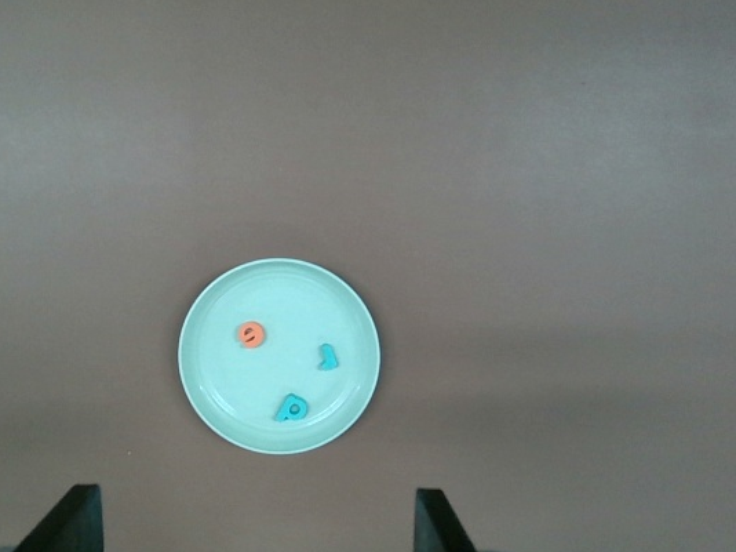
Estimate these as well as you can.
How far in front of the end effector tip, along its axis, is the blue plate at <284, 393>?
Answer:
380 millimetres in the pointing direction.
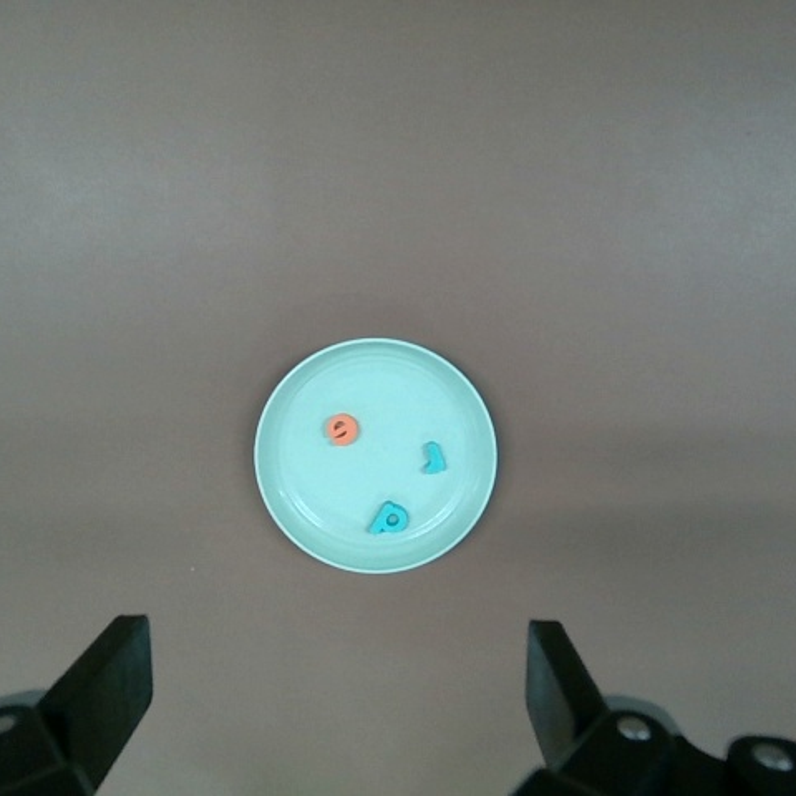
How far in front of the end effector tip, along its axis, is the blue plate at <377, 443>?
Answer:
379 millimetres in the pointing direction.
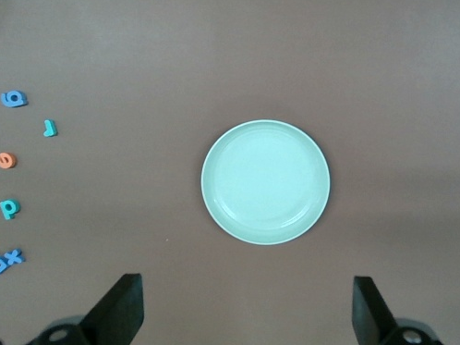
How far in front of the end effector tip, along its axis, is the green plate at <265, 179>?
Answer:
405 millimetres in the pointing direction.
